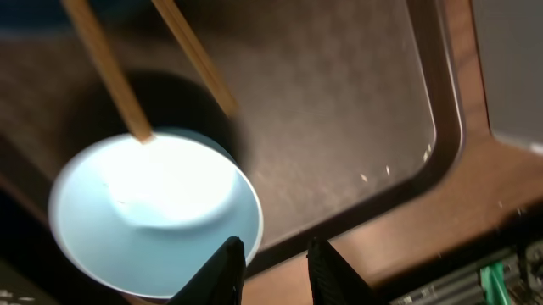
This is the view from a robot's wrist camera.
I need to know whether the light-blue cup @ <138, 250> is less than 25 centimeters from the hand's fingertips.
Yes.
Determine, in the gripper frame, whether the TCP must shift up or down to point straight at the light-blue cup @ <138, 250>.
Down.
